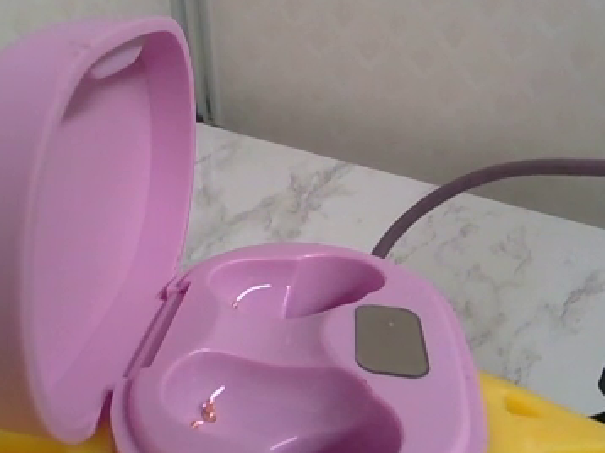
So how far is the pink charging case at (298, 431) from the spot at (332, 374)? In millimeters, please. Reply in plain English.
roughly 7 mm
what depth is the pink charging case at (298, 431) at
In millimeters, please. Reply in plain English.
Estimated at 70 mm.
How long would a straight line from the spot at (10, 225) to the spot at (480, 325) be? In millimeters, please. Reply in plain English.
562 mm
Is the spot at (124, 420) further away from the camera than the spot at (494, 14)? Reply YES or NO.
NO.
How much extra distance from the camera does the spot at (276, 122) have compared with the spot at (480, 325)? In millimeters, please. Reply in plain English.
Estimated 324 mm.
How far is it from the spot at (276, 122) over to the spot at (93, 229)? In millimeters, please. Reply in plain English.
About 827 mm, straight-line.
